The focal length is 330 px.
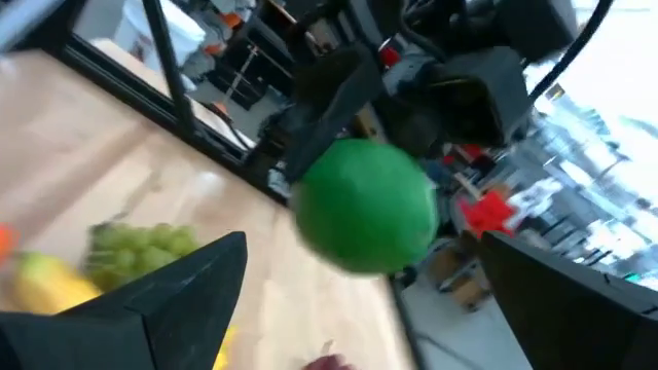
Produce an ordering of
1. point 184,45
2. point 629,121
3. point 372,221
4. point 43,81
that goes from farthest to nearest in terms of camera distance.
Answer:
point 629,121, point 184,45, point 43,81, point 372,221

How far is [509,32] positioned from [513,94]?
54 millimetres

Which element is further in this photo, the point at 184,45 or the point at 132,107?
the point at 184,45

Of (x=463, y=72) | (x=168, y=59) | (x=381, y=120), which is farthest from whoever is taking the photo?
(x=168, y=59)

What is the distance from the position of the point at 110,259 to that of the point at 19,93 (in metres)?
0.28

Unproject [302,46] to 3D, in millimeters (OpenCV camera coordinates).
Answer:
(-18, -89, 211)

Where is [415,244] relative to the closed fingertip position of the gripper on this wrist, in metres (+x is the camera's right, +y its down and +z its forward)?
(0.027, 0.007, 0.038)

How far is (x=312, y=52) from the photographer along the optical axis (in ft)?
0.70

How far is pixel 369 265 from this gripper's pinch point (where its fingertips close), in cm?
4.8

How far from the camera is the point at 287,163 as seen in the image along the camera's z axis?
170mm

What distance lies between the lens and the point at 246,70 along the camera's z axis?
11.036 feet

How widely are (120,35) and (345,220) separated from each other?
7.624 feet

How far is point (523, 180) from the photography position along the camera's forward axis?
451.7cm

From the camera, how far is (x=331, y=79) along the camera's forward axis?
0.19 m

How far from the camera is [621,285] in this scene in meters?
0.07

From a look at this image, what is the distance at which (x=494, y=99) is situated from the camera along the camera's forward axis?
18.0cm

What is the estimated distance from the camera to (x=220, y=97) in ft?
10.16

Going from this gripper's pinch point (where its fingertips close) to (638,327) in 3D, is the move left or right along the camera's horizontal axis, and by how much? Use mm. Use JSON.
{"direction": "right", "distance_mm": 43}

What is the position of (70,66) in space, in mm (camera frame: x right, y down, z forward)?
(-388, -179, 490)

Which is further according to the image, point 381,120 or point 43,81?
point 43,81

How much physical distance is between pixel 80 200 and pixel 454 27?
1.272 feet

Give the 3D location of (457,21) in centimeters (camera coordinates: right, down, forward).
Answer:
(9.0, -11.8, 23.6)

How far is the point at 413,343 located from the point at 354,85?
53.8cm

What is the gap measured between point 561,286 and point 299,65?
182 millimetres

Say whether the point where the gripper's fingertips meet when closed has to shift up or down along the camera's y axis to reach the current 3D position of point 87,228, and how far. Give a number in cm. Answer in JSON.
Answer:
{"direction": "down", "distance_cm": 2.3}

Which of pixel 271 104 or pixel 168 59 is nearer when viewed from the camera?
pixel 168 59

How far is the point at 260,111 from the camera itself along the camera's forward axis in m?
3.46
